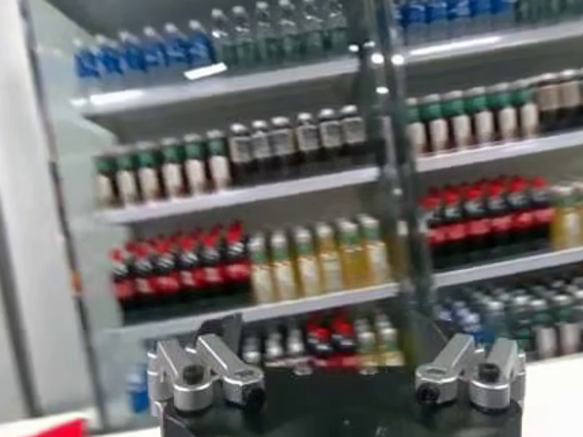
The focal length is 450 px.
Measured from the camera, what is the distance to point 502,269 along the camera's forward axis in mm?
1358

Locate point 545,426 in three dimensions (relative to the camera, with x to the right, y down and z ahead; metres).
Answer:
(0.263, 0.215, 0.455)

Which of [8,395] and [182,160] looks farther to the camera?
[8,395]

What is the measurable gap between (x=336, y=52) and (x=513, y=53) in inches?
25.86

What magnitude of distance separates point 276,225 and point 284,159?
0.360 metres

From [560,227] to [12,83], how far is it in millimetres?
2226

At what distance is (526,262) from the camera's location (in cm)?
135.4

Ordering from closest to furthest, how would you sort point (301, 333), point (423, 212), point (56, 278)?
point (423, 212) → point (301, 333) → point (56, 278)

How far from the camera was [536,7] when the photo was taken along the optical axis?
54.71 inches

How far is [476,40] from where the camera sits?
4.562 ft

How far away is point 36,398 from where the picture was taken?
6.765 feet

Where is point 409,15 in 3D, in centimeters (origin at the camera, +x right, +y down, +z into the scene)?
(36.9, -63.1, 138.0)

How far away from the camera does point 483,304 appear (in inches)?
56.49

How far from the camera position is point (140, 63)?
138.1 centimetres

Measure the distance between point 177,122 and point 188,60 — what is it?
0.988 ft

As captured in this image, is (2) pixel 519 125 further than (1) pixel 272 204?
No

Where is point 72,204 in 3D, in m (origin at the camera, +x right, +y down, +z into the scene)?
(-0.631, -0.041, 1.299)

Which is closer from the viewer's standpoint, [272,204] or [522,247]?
[522,247]

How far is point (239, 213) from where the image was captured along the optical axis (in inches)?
65.65

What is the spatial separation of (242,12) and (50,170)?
72.8 centimetres

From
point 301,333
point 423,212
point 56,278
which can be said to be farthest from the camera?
point 56,278

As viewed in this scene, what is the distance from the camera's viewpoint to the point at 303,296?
4.562ft

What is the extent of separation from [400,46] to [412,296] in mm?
713
